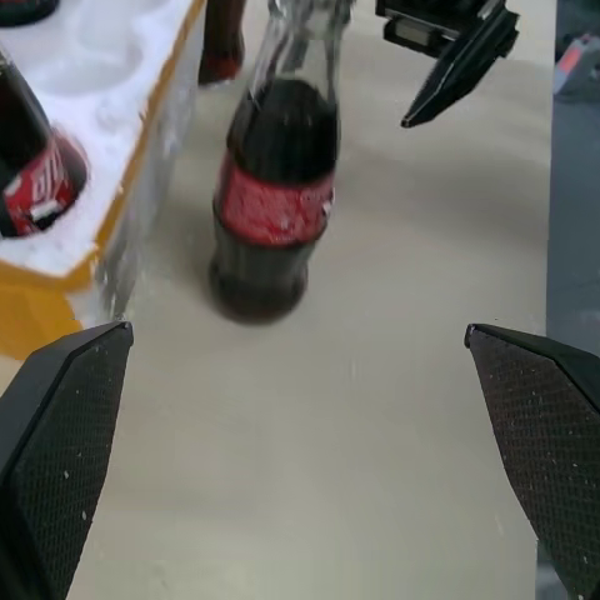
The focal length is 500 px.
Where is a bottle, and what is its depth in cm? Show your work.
Pixel: (273, 200)
Edges: (228, 152), (335, 164)
Apparent size = √((335 − 228)² + (164 − 152)²) = 108 px
Actual size ≈ 4.4 cm
Distance from the camera = focal length × actual size / apparent size = 500 × 4.4 / 108 = 20.4 cm
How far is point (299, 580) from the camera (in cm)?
21.2
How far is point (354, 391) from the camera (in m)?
0.26
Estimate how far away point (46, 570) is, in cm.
6.4
